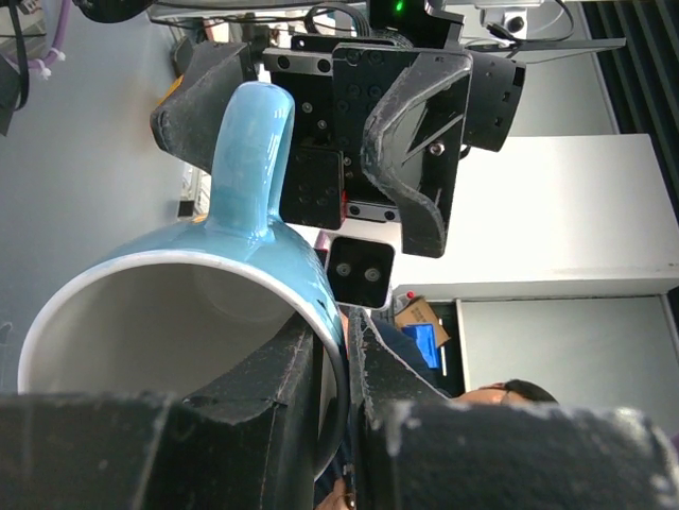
Of the spot at pixel 479,186 and the spot at pixel 285,413, the one with the larger depth is the spot at pixel 479,186.
Of the two, the spot at pixel 606,186 and the spot at pixel 121,254, the farther is the spot at pixel 606,186.
The spot at pixel 21,303 has a depth from the camera of 42cm.
Out of the spot at pixel 629,194 and the spot at pixel 166,200, the one further from the camera is the spot at pixel 629,194.
